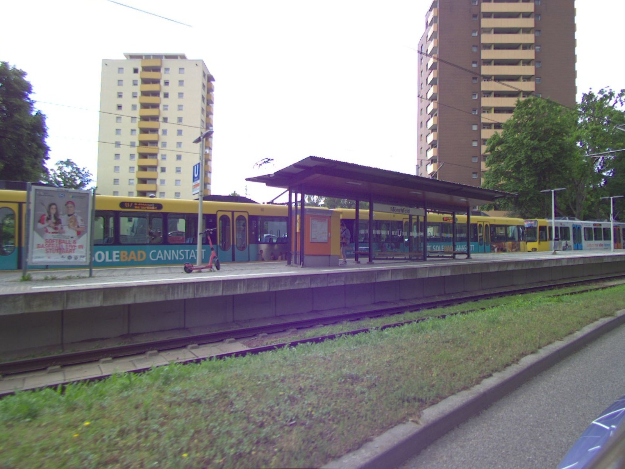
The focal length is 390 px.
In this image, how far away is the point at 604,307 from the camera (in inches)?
277

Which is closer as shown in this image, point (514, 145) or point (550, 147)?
point (550, 147)

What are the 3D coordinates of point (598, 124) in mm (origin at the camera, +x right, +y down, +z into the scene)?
(32217, -11955, 45398)

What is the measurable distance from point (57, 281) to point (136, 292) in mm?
2275

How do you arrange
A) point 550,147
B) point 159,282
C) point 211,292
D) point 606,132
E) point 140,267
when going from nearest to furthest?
point 159,282, point 211,292, point 140,267, point 550,147, point 606,132

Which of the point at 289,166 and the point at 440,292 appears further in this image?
the point at 440,292

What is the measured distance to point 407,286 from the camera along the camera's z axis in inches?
517

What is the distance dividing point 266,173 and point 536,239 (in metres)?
26.0

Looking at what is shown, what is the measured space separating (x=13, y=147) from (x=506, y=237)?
100 ft

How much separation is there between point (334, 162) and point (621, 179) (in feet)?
175

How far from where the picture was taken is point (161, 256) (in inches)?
558

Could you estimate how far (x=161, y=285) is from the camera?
7737 mm

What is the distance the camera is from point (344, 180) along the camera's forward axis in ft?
44.3

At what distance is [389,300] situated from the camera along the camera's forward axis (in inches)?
492

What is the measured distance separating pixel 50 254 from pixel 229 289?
4730mm

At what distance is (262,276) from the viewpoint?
913 centimetres

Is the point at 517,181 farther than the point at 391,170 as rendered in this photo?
Yes

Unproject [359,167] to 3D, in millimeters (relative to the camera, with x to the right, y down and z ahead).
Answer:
(1522, -2095, 12608)

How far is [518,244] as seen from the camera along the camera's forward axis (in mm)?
28774

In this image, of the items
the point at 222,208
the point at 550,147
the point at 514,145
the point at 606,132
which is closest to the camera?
the point at 222,208

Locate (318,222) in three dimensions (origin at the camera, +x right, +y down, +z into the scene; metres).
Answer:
(0.21, -0.39, 13.66)

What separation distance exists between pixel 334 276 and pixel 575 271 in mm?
16370

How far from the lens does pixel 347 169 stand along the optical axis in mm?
13144
